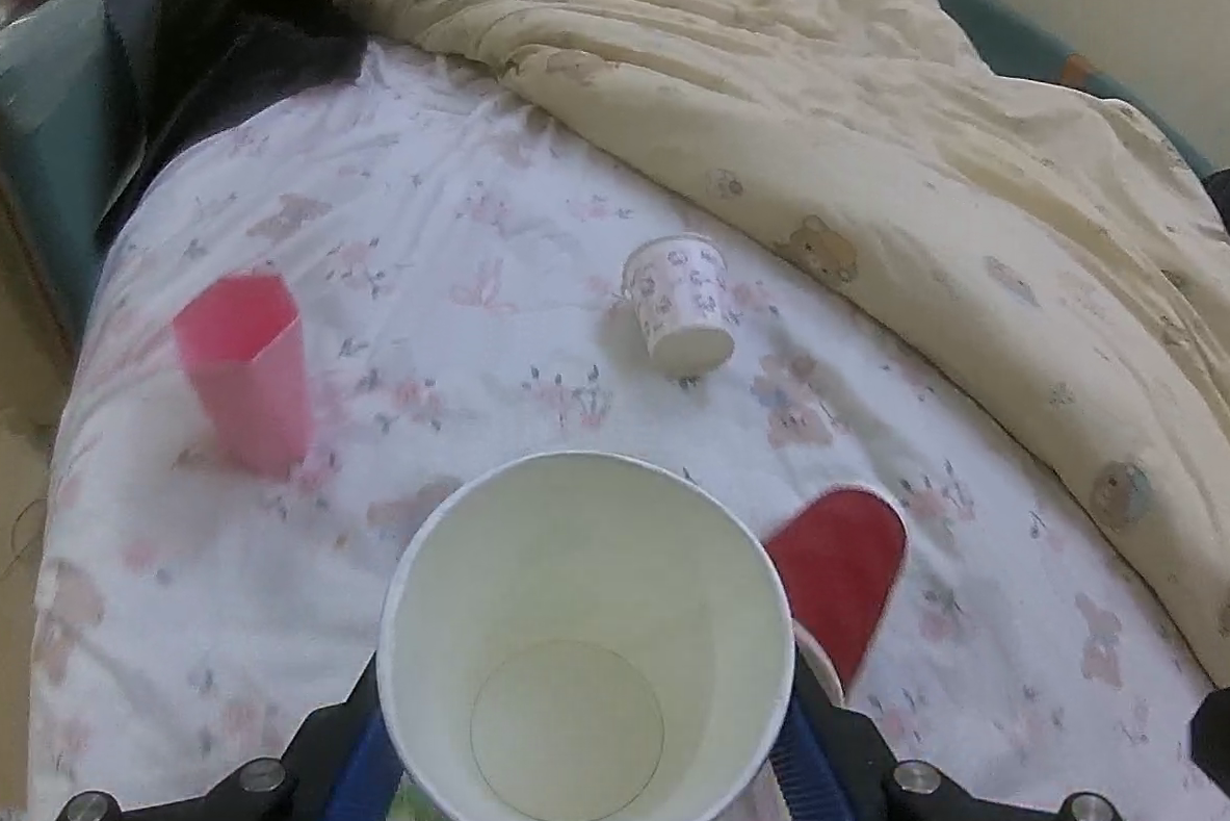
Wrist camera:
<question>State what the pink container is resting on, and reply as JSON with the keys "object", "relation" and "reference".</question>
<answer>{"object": "pink container", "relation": "on", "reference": "floral bed sheet"}</answer>
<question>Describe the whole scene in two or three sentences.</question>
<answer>A gripper holds a white cup, open end toward the camera, above a bed with a floral and bear-print sheet. A pink angular cup stands on the left, a small patterned cup lies on its side farther back, and a red object with a pale edge is partly hidden behind the held cup. A cream blanket is bunched along the right and far side of the bed.</answer>
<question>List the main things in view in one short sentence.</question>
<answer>There is a white cup in a gripper, a pink cup, a small patterned cup, a red object with a pale edge, a printed sheet and a cream blanket.</answer>
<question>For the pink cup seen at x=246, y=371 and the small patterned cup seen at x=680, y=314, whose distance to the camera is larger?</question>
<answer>the small patterned cup</answer>
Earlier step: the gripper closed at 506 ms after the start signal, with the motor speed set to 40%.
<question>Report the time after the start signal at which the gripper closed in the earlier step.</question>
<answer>506 ms</answer>
